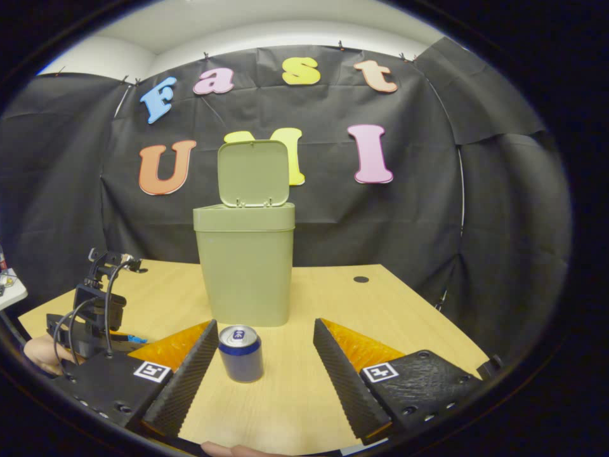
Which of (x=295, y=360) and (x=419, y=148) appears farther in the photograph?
(x=419, y=148)

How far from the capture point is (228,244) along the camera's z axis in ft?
1.153

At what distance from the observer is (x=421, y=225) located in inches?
31.13

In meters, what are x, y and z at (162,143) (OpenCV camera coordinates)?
(-0.673, -0.495, 0.738)

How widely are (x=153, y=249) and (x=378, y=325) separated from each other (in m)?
0.991

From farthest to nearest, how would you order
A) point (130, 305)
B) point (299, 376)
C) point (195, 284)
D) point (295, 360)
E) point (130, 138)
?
1. point (130, 138)
2. point (195, 284)
3. point (130, 305)
4. point (295, 360)
5. point (299, 376)

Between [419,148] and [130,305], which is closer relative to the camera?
[130,305]

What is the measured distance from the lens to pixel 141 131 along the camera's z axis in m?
0.700

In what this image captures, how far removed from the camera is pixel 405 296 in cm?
52.5

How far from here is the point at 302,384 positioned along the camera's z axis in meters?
0.236

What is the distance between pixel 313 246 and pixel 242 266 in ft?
1.643

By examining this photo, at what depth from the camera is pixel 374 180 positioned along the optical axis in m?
0.776

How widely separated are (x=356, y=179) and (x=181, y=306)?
79.6 cm

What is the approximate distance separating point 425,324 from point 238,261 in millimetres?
460

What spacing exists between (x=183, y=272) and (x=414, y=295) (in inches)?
32.38

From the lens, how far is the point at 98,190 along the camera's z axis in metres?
0.586

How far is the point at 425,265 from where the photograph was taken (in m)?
0.818

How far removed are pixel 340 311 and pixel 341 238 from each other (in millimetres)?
416

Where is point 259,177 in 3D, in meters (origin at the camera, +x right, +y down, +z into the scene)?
(-0.116, -0.154, 0.510)

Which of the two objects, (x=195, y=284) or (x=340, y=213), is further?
(x=340, y=213)

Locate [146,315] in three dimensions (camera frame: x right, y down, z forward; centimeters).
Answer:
(-39.5, 25.6, 35.5)

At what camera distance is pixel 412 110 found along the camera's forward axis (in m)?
0.701

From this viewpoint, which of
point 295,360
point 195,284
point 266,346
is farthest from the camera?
point 195,284
